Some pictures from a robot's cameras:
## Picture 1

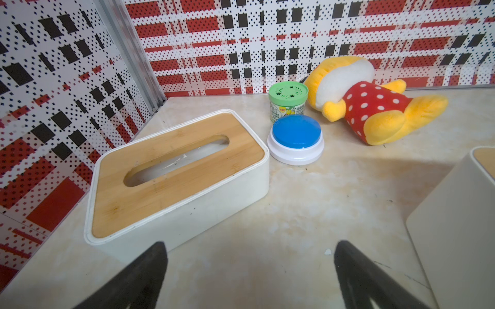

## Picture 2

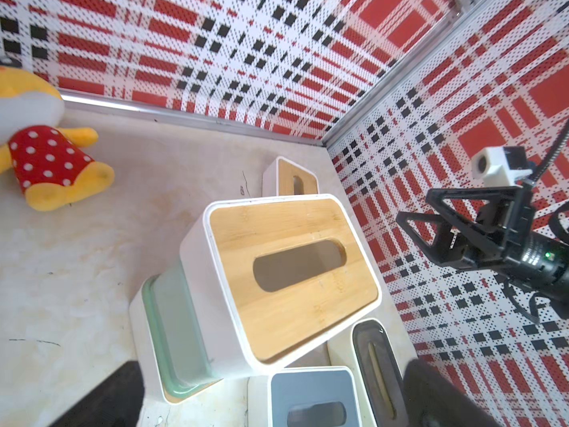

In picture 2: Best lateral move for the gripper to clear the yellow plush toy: right.
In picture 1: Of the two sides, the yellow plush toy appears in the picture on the right.
